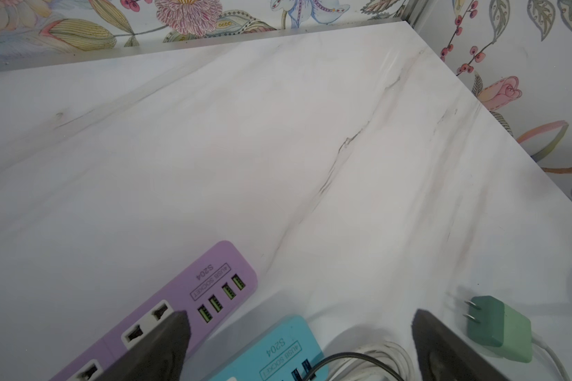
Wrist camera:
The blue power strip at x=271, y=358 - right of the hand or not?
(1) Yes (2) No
2
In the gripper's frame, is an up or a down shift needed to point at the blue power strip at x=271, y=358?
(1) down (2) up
1
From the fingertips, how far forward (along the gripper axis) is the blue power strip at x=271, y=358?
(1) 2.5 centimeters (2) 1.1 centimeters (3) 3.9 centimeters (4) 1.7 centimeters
3
